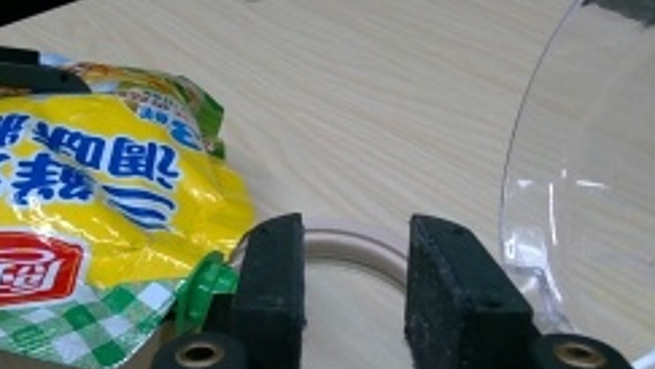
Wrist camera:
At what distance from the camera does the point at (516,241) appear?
5.7 inches

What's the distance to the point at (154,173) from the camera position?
7.2 inches

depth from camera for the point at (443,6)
19.4 inches

